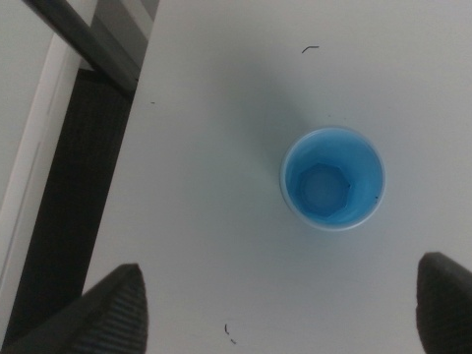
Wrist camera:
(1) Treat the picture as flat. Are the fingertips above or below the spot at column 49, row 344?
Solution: In the picture, the fingertips are above the spot at column 49, row 344.
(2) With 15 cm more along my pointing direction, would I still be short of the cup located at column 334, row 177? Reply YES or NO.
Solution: YES
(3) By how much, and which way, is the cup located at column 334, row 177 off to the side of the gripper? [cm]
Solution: Measured left/right from the fingertips, the cup located at column 334, row 177 sits 5.2 cm to the right.
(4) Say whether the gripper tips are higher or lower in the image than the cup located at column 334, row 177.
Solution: In the image, the gripper tips appear lower than the cup located at column 334, row 177.
